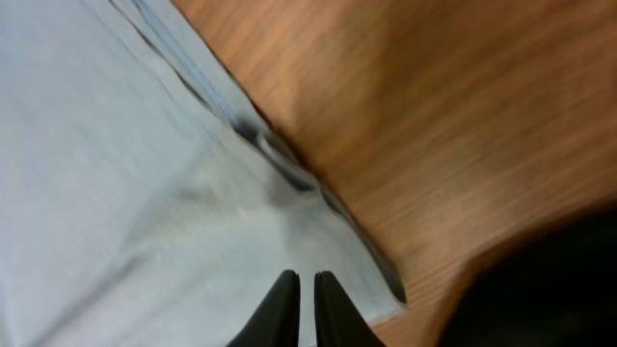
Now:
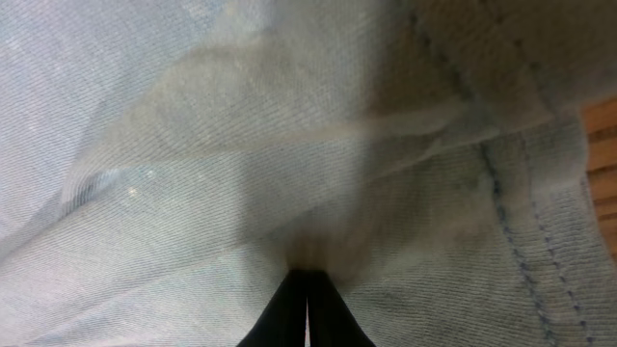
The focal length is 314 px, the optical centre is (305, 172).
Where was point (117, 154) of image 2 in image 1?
[148, 240]
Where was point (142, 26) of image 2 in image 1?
[157, 181]
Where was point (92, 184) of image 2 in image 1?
[135, 258]
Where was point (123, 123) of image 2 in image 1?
[151, 224]
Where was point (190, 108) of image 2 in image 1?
[183, 213]
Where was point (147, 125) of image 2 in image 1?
[163, 224]
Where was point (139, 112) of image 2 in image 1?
[158, 218]
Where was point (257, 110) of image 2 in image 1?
[214, 210]
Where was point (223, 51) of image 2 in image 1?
[195, 187]
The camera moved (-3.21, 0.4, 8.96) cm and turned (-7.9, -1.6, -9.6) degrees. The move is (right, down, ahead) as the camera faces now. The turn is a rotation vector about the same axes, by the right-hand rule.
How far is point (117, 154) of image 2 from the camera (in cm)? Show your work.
In image 1: (148, 240)
Lens distortion: small
With the camera's turn undone = (148, 240) rotated by (7.9, 1.6, 9.6) degrees = (156, 170)
Shift in x = 156 − 117 = 39 px
Pixels from centre = 156 − 305 = -149 px
Depth = (focal length × move right − pixels from centre × move ahead) ÷ shift = (314 × (-3.21) − (-149) × 8.96) ÷ 39 = (-1007.94 − (-1335.04)) ÷ 39 = 327.1 ÷ 39 = 8.4 cm
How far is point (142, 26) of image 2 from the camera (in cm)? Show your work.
In image 1: (157, 181)
Lens distortion: small
With the camera's turn undone = (157, 181) rotated by (7.9, 1.6, 9.6) degrees = (170, 114)
Shift in y = 114 − 26 = 88 px
Pixels from centre = 114 − 172 = -58 px
Depth = (focal length × move down − pixels from centre × move ahead) ÷ shift = (314 × 0.4 − (-58) × 8.96) ÷ 88 = (125.6 − (-519.68)) ÷ 88 = 645.28 ÷ 88 = 7.3 cm
